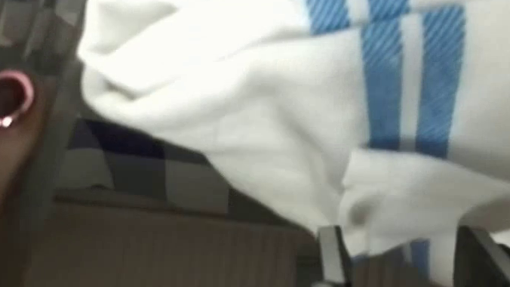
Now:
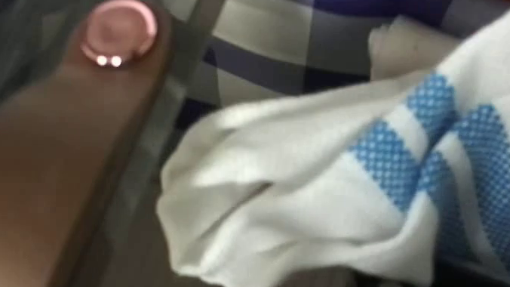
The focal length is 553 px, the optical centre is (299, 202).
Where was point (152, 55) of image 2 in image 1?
[33, 110]
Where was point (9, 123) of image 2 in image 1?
out of view
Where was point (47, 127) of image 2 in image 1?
out of view
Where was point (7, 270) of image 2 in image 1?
out of view
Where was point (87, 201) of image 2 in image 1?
out of view
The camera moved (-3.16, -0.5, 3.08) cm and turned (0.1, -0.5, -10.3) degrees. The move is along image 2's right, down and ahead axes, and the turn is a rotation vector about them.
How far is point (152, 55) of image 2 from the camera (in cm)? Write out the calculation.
In image 1: (33, 110)
Lens distortion: small
With the camera's turn undone = (33, 110) rotated by (-0.1, 0.5, 10.3) degrees = (60, 66)
Disparity in x = 60 - 152 = -92 px
Pixels from centre = 60 - 299 = -239 px
Depth = (focal length × move right - pixels from centre × move ahead) / disparity = (553 × (-3.16) - (-239) × 3.08) / (-92) = (-1747.48 - (-736.12)) / (-92) = -1011.36 / (-92) = 11.0 cm
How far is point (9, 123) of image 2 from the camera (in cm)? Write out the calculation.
In image 1: out of view, so can't triangulate
Estimated depth ≈ 9.5 cm
